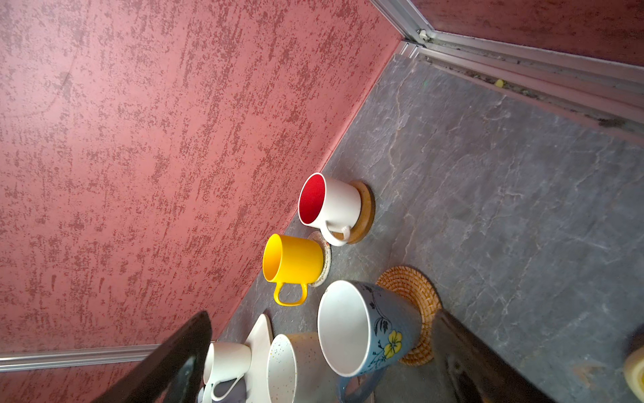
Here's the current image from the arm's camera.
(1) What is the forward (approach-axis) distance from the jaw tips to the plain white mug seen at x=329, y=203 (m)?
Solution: 0.242 m.
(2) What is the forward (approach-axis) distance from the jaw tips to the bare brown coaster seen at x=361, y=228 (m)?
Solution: 0.253 m.
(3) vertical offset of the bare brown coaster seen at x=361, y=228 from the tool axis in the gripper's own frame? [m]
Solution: Down by 0.129 m.
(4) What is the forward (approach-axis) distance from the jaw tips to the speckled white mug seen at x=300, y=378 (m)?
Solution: 0.100 m.
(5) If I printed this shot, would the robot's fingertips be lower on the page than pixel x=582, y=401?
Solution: No.
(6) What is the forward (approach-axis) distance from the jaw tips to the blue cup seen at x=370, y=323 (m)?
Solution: 0.071 m.
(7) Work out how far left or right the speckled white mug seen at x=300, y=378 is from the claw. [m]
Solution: Left by 0.020 m.
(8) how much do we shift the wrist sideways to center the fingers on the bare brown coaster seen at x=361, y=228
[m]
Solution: Right by 0.076 m.
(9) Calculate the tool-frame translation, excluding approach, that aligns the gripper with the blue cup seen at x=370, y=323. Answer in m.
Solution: Right by 0.049 m, down by 0.101 m.
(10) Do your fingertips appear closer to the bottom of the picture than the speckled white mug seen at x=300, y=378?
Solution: No.
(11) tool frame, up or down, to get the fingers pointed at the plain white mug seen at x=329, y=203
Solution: Down.
